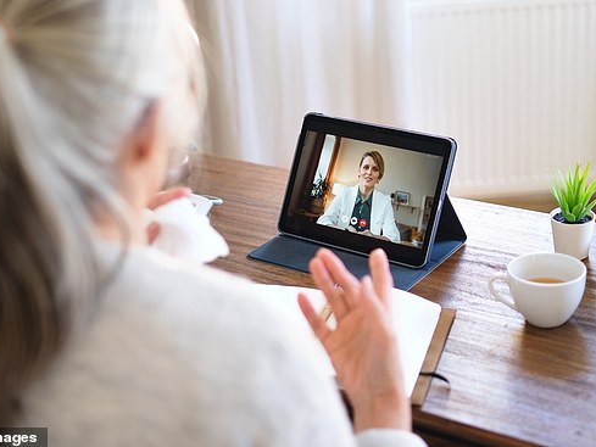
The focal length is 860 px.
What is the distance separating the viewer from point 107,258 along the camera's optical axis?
0.68 meters

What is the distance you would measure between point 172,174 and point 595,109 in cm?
218

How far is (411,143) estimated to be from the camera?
1.35 meters

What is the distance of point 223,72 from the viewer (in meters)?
2.80

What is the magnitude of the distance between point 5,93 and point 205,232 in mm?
583

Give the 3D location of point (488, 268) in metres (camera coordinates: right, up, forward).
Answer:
(0.29, -0.07, 1.32)

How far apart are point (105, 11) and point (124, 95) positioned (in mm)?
66

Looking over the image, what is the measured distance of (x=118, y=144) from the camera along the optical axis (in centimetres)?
68

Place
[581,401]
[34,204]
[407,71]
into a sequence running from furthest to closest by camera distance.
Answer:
[407,71]
[581,401]
[34,204]

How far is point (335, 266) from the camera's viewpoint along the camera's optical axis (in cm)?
109

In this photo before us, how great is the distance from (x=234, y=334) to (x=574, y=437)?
44cm

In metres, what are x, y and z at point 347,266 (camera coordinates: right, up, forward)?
(0.08, -0.07, 1.36)

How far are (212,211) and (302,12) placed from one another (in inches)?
52.8

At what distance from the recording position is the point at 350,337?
3.45 ft

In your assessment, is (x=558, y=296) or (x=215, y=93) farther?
(x=215, y=93)

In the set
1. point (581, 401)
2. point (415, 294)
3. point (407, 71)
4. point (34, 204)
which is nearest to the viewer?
point (34, 204)

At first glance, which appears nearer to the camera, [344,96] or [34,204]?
[34,204]

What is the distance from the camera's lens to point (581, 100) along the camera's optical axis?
2.87m

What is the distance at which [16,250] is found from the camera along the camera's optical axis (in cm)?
65

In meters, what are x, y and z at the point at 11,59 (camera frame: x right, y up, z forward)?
(-0.21, 0.12, 0.64)

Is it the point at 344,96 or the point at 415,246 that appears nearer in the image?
the point at 415,246

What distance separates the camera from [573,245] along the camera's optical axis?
4.28 feet

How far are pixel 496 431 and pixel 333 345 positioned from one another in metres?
0.22
